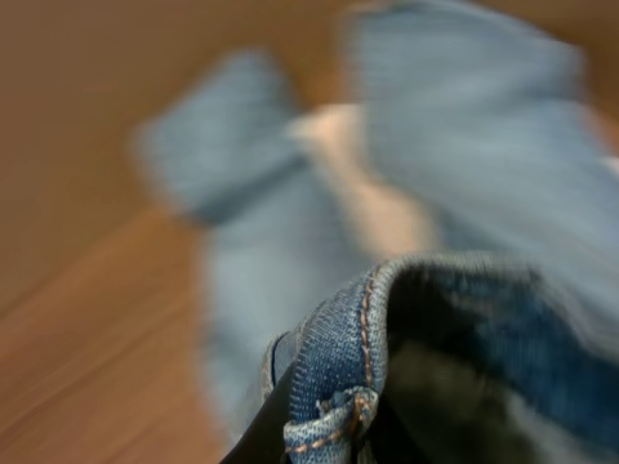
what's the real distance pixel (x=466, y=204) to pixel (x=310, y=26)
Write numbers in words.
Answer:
twelve inches
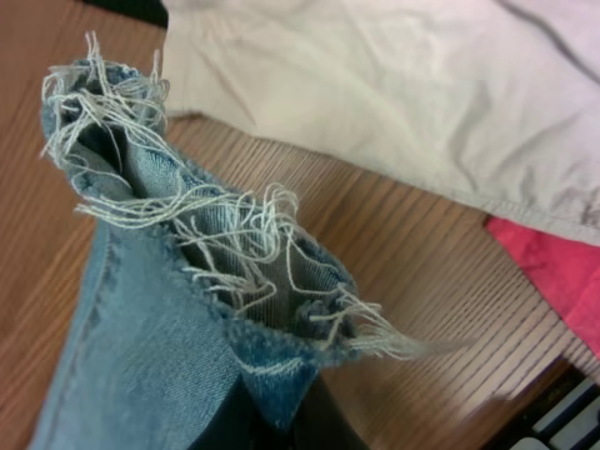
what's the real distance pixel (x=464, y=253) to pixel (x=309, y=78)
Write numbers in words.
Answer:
seven inches
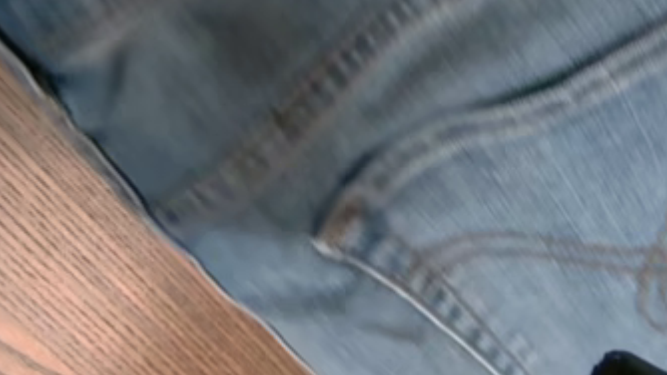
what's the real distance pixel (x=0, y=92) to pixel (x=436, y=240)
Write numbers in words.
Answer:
six inches
